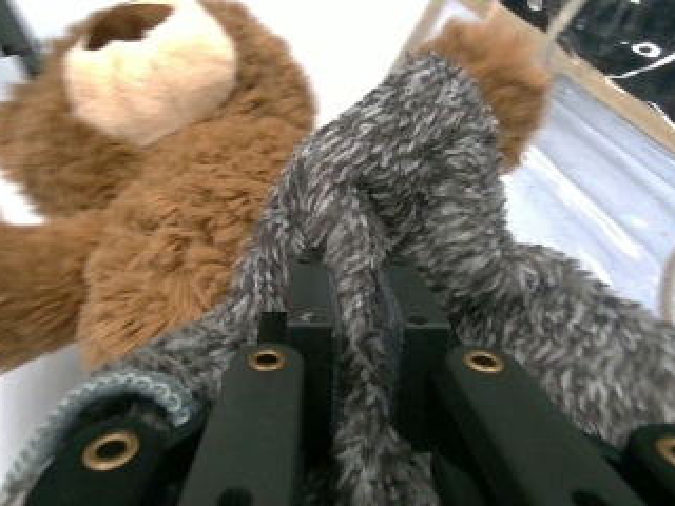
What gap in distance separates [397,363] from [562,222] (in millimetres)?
256

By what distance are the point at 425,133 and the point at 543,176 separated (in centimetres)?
25.6

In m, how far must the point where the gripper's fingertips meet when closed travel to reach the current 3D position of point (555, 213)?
0.233

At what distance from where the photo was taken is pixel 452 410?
66 mm

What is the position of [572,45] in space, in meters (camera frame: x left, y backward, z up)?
(-0.190, -0.386, 0.169)

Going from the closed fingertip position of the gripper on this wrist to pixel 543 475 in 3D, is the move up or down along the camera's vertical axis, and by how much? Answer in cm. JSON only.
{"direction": "down", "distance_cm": 1.7}

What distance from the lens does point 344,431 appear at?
0.076 meters

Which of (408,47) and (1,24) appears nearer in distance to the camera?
(1,24)

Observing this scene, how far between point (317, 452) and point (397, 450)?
0.044 feet

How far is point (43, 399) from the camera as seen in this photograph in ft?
0.589

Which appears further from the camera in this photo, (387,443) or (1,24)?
(1,24)

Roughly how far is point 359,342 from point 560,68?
409 mm

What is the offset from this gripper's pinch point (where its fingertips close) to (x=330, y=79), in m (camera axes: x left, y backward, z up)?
(0.006, -0.260, 0.148)

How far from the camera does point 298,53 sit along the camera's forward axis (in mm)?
394

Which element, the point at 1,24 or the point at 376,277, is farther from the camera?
the point at 1,24

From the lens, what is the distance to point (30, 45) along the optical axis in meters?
0.172

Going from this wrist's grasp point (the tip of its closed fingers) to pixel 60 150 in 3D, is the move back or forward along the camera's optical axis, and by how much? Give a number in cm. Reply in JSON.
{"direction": "forward", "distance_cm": 5.6}

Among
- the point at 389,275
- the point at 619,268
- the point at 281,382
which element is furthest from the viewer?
the point at 619,268

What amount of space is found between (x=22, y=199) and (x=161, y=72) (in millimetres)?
148

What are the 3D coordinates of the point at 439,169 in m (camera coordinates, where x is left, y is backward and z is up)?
(-0.022, -0.101, 0.018)

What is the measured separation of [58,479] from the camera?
0.048 meters

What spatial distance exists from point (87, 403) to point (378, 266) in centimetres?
5.8

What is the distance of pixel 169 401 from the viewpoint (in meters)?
0.075

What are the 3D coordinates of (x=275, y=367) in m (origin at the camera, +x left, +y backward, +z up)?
(0.009, -0.066, -0.017)

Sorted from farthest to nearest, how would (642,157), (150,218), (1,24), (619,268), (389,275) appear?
(642,157), (619,268), (1,24), (150,218), (389,275)

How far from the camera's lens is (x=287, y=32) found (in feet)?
1.366

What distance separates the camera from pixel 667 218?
0.310m
